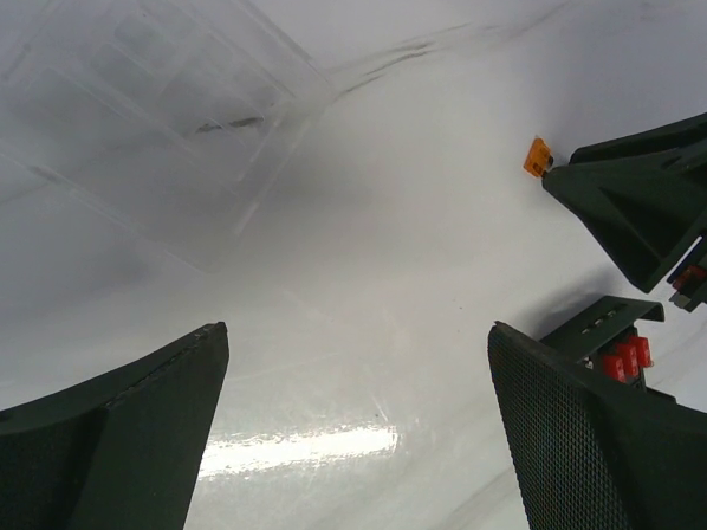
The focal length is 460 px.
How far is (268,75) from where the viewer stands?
18.6cm

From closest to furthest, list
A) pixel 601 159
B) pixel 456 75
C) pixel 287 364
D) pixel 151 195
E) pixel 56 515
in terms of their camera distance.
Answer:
pixel 56 515 → pixel 151 195 → pixel 287 364 → pixel 456 75 → pixel 601 159

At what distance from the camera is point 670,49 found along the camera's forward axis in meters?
0.304

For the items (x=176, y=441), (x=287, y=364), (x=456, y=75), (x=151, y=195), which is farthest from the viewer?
(x=456, y=75)

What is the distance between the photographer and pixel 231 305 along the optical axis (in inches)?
7.38

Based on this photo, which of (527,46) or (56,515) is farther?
(527,46)

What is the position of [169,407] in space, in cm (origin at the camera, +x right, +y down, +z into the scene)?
(-4.2, 3.3, 10.5)

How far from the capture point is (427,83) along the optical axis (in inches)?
8.66

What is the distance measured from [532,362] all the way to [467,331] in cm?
13.6

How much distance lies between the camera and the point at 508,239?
0.253m

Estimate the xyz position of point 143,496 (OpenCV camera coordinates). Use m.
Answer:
(-0.043, 0.047, 0.093)

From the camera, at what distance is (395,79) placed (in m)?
0.212

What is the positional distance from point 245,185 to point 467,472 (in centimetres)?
19.5

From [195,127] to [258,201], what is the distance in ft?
0.119

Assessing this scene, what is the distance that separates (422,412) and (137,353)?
0.459ft

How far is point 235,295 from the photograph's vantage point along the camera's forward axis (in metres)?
0.188

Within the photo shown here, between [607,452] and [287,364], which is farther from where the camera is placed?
[287,364]

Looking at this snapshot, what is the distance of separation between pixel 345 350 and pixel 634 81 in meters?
0.251

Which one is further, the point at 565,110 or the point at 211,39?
the point at 565,110

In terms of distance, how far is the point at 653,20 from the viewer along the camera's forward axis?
0.293 meters

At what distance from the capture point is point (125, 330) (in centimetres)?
17.1

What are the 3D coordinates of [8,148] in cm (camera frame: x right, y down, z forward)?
(-11.2, -3.8, 15.0)

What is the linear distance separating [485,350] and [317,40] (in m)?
0.175
